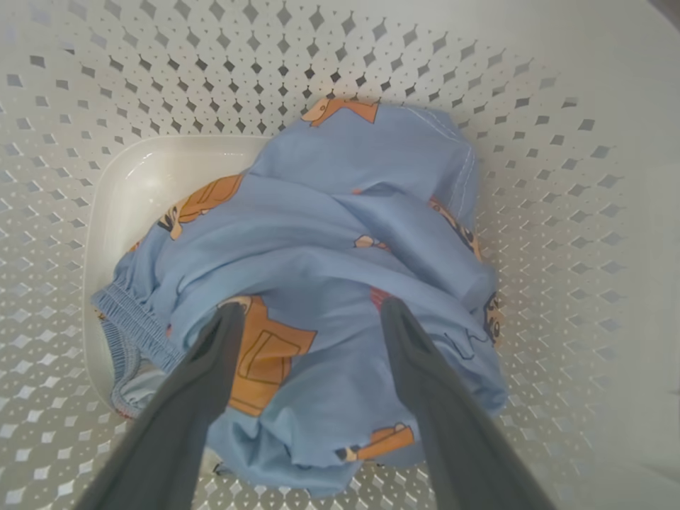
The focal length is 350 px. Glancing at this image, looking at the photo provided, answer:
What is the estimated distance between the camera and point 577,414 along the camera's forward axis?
14.6 cm

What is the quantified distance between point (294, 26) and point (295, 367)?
0.375 ft

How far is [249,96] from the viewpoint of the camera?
0.151m

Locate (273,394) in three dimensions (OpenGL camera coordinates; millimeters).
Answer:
(-21, -44, -110)

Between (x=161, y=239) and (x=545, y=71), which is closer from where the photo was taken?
(x=545, y=71)

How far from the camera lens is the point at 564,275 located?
0.501 ft

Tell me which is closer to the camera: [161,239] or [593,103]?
[593,103]

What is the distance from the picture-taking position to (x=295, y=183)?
0.442 ft

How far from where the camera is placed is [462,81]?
136 millimetres

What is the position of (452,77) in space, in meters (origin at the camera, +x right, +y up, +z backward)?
(0.044, 0.068, -0.135)

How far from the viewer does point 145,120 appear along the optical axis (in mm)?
161

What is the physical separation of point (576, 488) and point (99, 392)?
0.231 m

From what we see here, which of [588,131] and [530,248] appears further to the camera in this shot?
[530,248]

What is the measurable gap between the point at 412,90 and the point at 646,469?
0.161 meters

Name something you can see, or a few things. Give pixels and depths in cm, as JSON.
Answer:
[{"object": "basket wall", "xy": [10, 177], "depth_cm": 13.9}, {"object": "clothes", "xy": [330, 234], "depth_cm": 12.6}]

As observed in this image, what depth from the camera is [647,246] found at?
12.1cm

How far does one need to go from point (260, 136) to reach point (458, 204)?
103mm

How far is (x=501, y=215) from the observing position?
178mm
